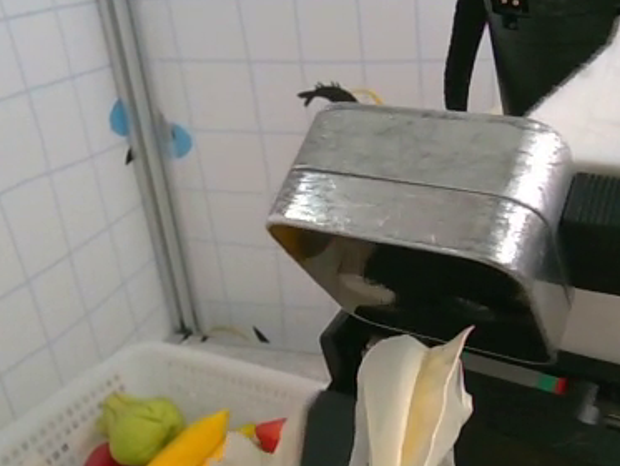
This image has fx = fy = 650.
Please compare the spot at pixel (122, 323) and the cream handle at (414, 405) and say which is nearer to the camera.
cream handle at (414, 405)
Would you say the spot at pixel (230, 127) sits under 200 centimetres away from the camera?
yes
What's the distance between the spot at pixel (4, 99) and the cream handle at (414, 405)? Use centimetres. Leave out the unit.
70.1
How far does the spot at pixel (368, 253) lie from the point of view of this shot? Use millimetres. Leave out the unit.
99
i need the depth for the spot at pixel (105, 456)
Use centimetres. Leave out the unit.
63.4
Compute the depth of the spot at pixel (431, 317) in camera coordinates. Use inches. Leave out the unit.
4.7
